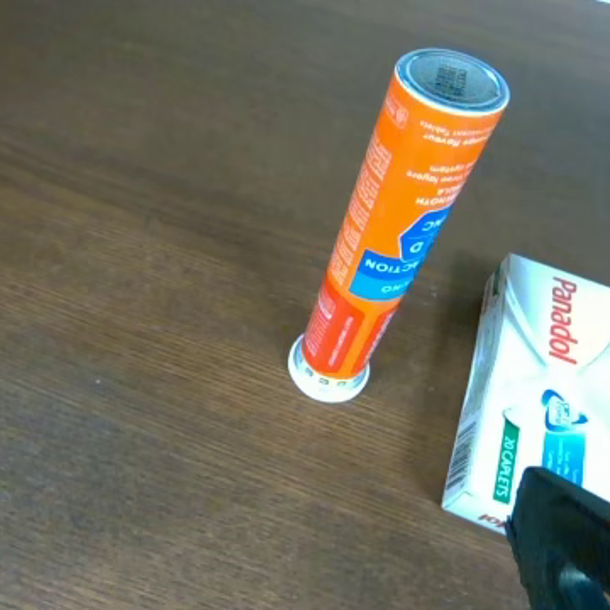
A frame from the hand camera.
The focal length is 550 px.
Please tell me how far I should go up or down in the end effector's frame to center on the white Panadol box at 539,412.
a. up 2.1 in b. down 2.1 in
b
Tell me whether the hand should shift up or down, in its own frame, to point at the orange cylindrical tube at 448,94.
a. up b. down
a
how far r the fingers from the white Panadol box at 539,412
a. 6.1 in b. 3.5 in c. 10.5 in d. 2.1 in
a
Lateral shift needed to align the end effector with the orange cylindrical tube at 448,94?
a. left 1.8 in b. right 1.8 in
b
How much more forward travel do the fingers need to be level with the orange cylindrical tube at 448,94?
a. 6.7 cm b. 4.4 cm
a
